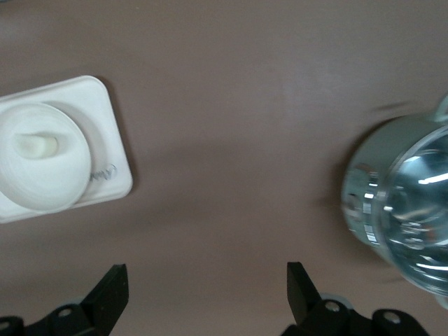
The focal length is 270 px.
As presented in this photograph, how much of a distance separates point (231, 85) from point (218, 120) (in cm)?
6.1

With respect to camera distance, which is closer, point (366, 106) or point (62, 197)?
point (366, 106)

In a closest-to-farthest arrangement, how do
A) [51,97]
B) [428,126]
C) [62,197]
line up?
[428,126], [51,97], [62,197]

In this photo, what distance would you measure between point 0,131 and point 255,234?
1.648ft

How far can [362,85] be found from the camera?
44.0 centimetres

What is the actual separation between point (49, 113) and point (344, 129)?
515 millimetres

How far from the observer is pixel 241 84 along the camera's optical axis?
17.83 inches

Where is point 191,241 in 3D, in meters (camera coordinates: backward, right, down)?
(-0.510, -0.066, 0.136)

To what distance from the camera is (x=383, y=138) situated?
1.297 ft

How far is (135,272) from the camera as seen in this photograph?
529mm

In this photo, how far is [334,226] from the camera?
0.487 m

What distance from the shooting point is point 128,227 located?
513 millimetres

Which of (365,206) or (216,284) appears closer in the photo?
(365,206)

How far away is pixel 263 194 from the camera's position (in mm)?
485

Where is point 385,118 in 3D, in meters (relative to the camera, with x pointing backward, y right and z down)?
(-0.448, 0.267, -0.084)

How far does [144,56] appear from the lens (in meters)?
0.454

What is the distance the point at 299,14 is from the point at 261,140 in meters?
0.207
